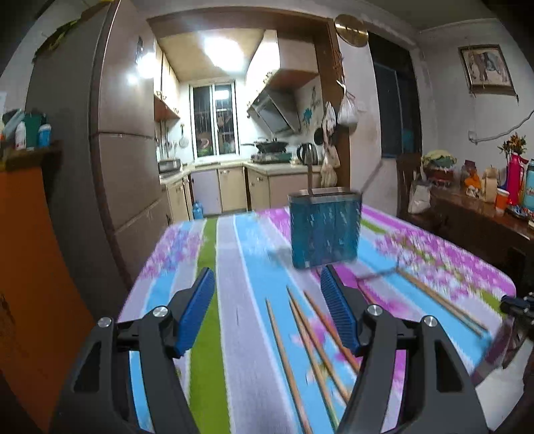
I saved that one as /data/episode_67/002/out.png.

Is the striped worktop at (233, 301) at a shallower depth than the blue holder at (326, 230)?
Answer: Yep.
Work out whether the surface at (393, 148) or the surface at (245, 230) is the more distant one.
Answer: Farther: the surface at (393, 148)
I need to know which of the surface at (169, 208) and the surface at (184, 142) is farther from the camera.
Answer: My answer is the surface at (184, 142).
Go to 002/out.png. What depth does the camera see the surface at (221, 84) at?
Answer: 2.90 meters.
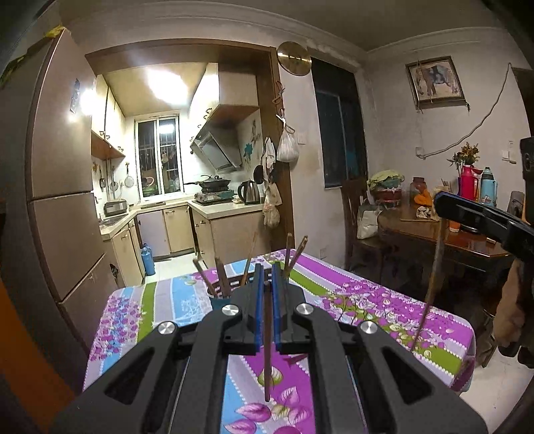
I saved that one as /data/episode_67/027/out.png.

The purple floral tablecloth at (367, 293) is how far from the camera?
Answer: The camera is 0.47 meters from the purple floral tablecloth at (367, 293).
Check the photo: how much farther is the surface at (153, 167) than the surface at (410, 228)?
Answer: by 2.07 meters
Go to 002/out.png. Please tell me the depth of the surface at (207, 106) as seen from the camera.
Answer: Maybe 2.99 meters.
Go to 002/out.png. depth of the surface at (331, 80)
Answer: Maybe 1.28 meters.
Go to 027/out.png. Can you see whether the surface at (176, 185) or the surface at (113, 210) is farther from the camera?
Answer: The surface at (176, 185), it's more distant.
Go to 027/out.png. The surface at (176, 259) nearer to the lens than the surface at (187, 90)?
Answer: Nope.
